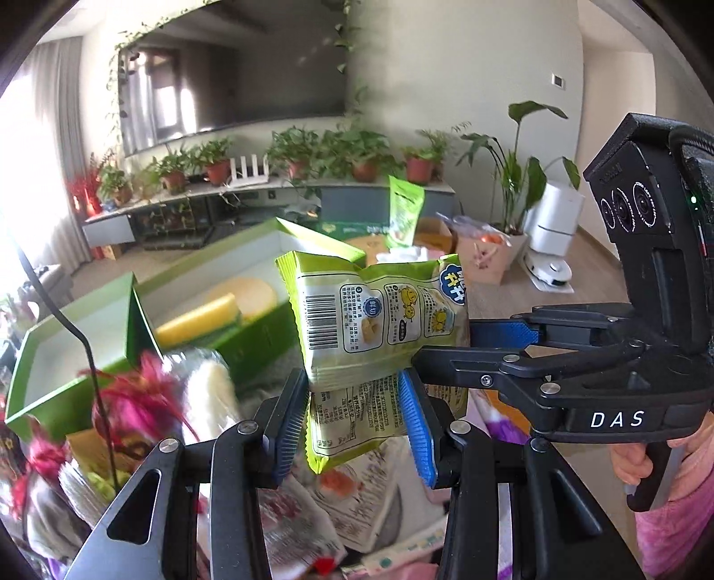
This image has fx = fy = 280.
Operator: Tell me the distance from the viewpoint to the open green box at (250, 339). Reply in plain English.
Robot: Its depth is about 261 mm.
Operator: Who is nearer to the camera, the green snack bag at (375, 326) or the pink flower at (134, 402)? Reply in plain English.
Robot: The green snack bag.
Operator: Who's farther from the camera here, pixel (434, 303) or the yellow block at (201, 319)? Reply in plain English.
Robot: The yellow block at (201, 319) is further away.
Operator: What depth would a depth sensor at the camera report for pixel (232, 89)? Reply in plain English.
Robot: Close to 1088 mm.
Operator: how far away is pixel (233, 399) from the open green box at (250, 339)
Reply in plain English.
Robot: They're about 93 mm apart.
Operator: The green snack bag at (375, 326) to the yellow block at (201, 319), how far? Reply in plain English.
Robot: About 223 mm.
